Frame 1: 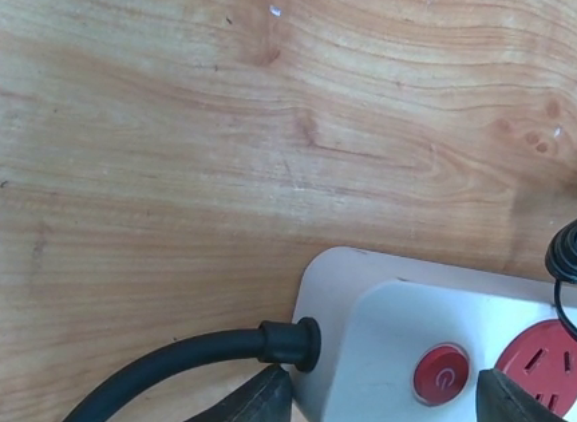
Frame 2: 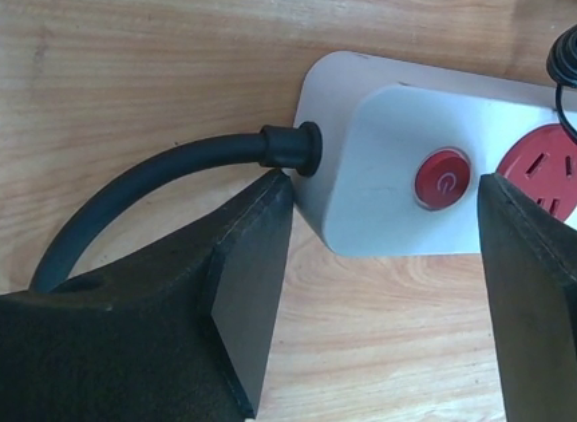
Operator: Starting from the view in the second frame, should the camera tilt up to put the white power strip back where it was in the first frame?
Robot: yes
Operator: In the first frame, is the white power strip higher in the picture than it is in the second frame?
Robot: no
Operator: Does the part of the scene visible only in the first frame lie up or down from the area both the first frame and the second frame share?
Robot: up
